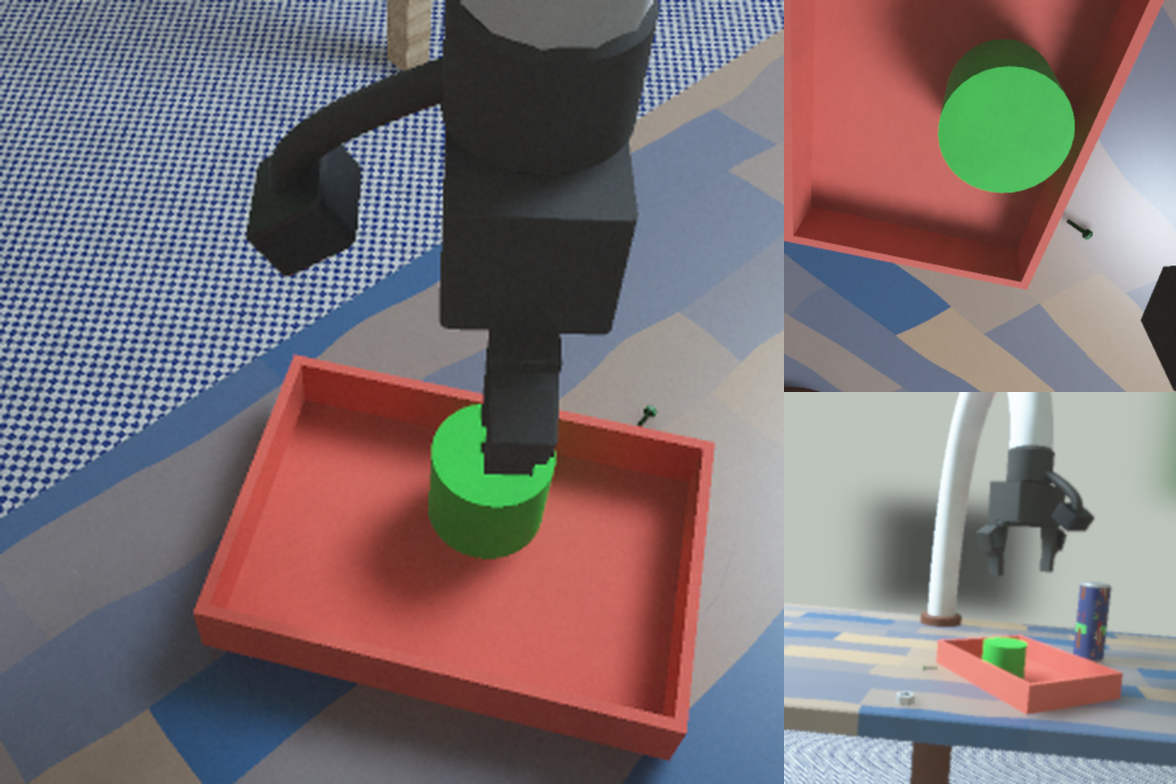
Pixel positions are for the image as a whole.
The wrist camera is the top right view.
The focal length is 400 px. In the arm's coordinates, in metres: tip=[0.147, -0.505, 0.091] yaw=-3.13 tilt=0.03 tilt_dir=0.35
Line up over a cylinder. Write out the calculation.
Cylinder: pixel (1004, 118)
Going straight down, the gripper lands at: (964, 127)
Error right in the picture ≈ 0.018 m
Error up in the picture ≈ 0.006 m
Picture right, in the arm's axes = (cos(yaw), sin(yaw)) = (cos(-3.13), sin(-3.13)) = (-1.000, -0.012)
Picture up, in the arm's axes = (-sin(yaw), cos(yaw)) = (0.012, -1.000)
Move = error right × picture right + error up × picture up = 0.018 × (-1.000, -0.012) + 0.006 × (0.012, -1.000) = (-0.018, -0.006) m
New position = tip + move = (0.147, -0.505) + (-0.018, -0.006) = (0.129, -0.511) m
Distance to move = √((-0.018)² + (-0.006)²) = 0.019 m
Lined up before moving (within 0.02 m)? 0.019 < 0.02, so yes
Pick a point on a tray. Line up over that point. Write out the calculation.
Tray: pixel (890, 106)
Going straight down, the gripper lands at: (964, 127)
Error right in the picture ≈ -0.043 m
Error up in the picture ≈ -0.012 m (measured parallel to the ground, though from here the point appears above the landing spot)
Picture right, in the arm's axes = (cos(yaw), sin(yaw)) = (cos(-3.13), sin(-3.13)) = (-1.000, -0.012)
Picture up, in the arm's axes = (-sin(yaw), cos(yaw)) = (0.012, -1.000)
Move = error right × picture right + error up × picture up = -0.043 × (-1.000, -0.012) + (-0.012) × (0.012, -1.000) = (0.043, 0.013) m
New position = tip + move = (0.147, -0.505) + (0.043, 0.013) = (0.190, -0.492) m
Distance to move = √(0.043² + 0.013²) = 0.045 m
Lined up before moving (within 0.02 m)? 0.045 ≥ 0.02, so no
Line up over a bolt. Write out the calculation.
Bolt: pixel (1085, 232)
Going straight down, the gripper lands at: (964, 127)
Error right in the picture ≈ 0.086 m
Error up in the picture ≈ -0.094 m
Picture right, in the arm's axes = (cos(yaw), sin(yaw)) = (cos(-3.13), sin(-3.13)) = (-1.000, -0.012)
Picture up, in the arm's axes = (-sin(yaw), cos(yaw)) = (0.012, -1.000)
Move = error right × picture right + error up × picture up = 0.086 × (-1.000, -0.012) + (-0.094) × (0.012, -1.000) = (-0.087, 0.093) m
New position = tip + move = (0.147, -0.505) + (-0.087, 0.093) = (0.060, -0.412) m
Distance to move = √((-0.087)² + 0.093²) = 0.127 m
Lined up before moving (within 0.02 m)? 0.127 ≥ 0.02, so no
